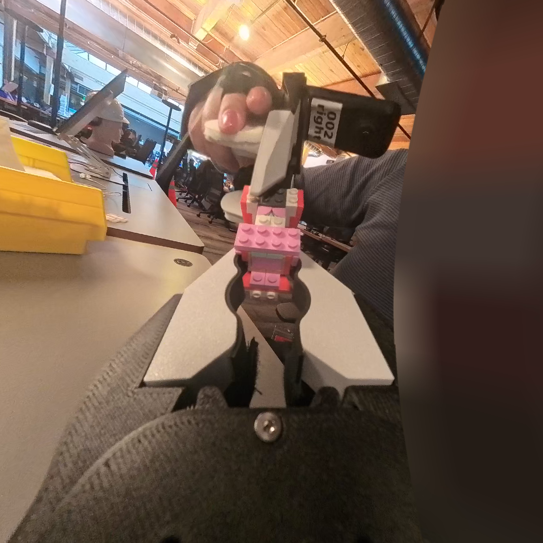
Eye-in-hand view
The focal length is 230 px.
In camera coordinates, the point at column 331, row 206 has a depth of 0.41 m.
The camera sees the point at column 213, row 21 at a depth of 3.69 m.
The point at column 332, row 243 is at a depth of 2.58 m.
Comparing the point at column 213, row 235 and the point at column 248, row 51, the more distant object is the point at column 248, row 51.
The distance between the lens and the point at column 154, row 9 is 4.11 m.
